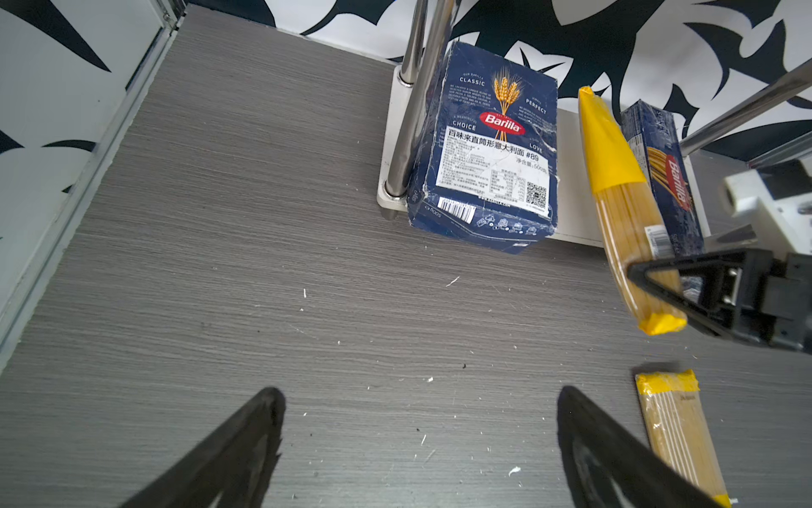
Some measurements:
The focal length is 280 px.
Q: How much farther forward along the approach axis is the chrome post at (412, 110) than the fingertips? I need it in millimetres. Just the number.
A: 168
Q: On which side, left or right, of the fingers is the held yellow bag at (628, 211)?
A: right
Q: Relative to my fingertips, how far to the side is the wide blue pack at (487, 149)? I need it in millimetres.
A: 75 to the right
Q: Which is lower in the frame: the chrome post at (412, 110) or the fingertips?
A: the fingertips
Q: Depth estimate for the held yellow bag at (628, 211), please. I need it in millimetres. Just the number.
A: 299
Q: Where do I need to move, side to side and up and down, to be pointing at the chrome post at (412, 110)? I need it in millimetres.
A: 1 to the left, then 76 up
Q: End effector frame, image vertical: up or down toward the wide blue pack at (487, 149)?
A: up
